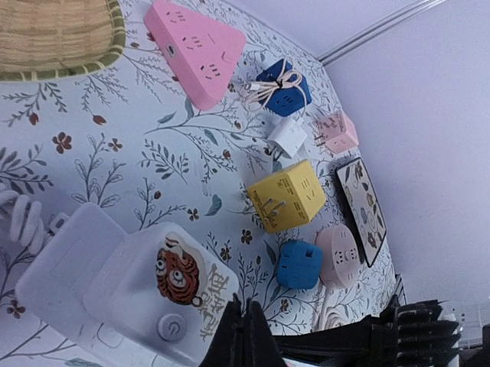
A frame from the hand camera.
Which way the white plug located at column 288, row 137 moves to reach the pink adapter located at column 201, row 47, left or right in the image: left.
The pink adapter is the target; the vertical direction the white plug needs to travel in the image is up.
